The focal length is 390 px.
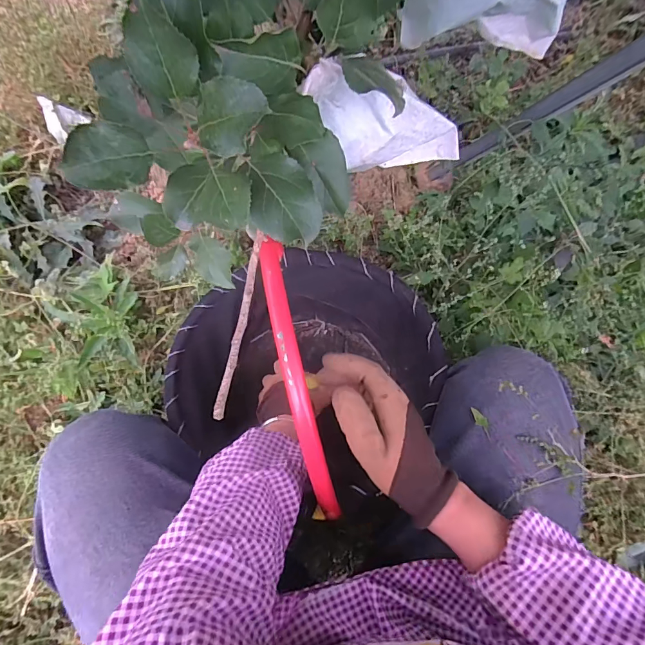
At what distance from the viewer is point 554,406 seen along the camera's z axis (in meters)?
0.452

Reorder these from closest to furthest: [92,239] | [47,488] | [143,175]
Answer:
[143,175] < [47,488] < [92,239]

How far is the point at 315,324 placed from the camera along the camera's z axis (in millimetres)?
759

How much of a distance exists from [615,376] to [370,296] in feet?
1.563

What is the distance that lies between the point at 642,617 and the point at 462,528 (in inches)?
5.16

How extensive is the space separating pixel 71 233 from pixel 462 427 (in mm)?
811

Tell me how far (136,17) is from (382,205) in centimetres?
67.5

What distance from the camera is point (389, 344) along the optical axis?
0.651 meters

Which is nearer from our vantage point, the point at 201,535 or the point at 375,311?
the point at 201,535

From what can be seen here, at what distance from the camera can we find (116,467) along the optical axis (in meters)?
0.416

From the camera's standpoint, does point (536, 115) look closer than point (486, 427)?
No

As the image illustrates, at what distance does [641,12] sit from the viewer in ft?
3.361

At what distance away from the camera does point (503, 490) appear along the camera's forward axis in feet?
1.369

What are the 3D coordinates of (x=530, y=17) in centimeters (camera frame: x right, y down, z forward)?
(16.5, -24.2, 30.7)

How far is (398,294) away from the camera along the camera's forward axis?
1.915 ft

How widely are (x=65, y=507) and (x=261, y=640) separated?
0.794ft

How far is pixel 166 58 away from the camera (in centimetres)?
20.3

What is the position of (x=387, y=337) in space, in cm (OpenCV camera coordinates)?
(10.9, 2.5, 64.7)

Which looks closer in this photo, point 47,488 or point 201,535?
point 201,535

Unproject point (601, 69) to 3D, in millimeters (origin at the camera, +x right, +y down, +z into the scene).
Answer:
(348, -316, 483)

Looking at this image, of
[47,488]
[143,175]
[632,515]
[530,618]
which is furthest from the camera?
[632,515]

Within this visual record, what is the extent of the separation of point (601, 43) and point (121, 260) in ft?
4.073

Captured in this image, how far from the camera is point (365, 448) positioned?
338 mm
